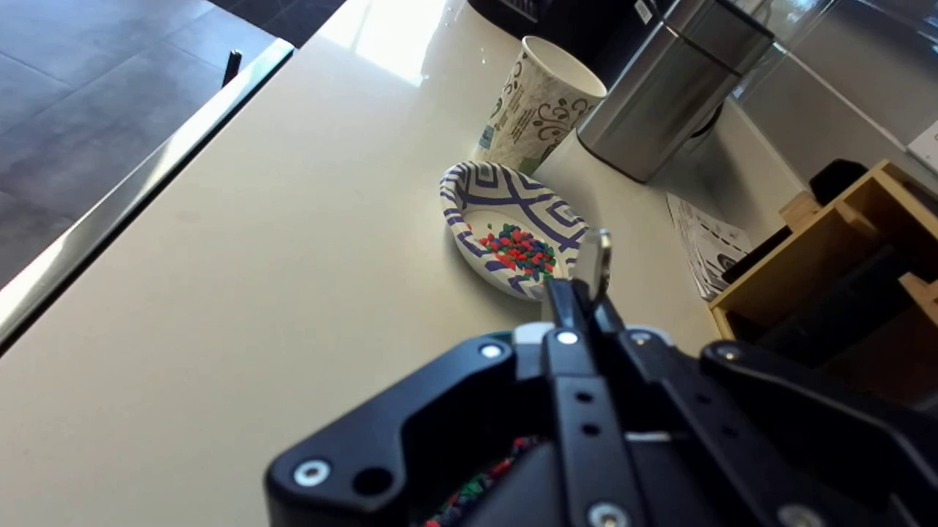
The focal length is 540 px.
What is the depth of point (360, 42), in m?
0.57
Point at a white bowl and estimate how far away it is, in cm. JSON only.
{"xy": [489, 196], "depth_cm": 45.2}
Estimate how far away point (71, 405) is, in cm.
20.6
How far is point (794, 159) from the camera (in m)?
0.73
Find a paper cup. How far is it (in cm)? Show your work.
Pixel: (552, 92)
Edges: (500, 96), (574, 128)
Span in pixels = √((574 - 500)² + (128 - 96)²) = 81 px
Real span ≈ 7.1 cm
Distance from the camera = focal length × real span / span in pixels = 540 × 7.1 / 81 = 47.3 cm
